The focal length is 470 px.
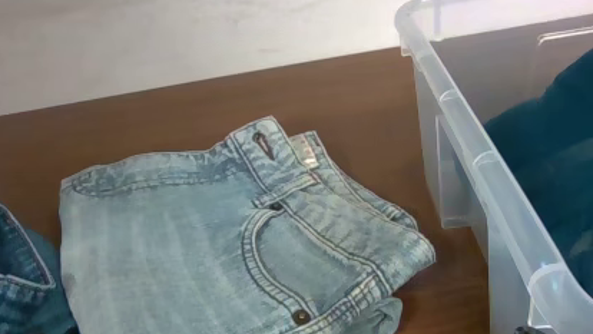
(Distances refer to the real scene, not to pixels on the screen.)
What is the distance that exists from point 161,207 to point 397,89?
299mm

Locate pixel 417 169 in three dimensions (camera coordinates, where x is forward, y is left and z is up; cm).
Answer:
(39.6, -10.2, -0.3)

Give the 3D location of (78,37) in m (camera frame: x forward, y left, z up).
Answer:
(0.598, 0.282, 0.166)

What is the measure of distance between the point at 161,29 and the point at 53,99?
19.4 centimetres

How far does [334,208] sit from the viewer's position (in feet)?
1.066

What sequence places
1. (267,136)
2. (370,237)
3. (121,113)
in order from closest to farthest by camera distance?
(370,237), (267,136), (121,113)

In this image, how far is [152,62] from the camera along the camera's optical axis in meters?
0.618

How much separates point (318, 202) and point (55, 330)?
0.188 m

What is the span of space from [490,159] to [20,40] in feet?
2.051

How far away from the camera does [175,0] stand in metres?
0.574

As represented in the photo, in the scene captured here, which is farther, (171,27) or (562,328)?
(171,27)

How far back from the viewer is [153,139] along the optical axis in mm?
518

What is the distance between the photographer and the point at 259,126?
38.8cm

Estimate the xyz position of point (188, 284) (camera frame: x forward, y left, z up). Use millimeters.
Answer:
(279, 66, -72)

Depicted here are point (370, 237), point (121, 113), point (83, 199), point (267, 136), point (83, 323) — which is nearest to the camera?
point (83, 323)

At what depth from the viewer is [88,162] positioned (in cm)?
50.4

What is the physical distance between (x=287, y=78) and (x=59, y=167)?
0.937ft

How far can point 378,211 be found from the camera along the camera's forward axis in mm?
317

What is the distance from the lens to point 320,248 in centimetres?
29.8

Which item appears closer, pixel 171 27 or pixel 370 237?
pixel 370 237

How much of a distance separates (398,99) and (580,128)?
24.3 cm

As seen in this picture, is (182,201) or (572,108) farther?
(182,201)

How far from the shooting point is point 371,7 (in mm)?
581
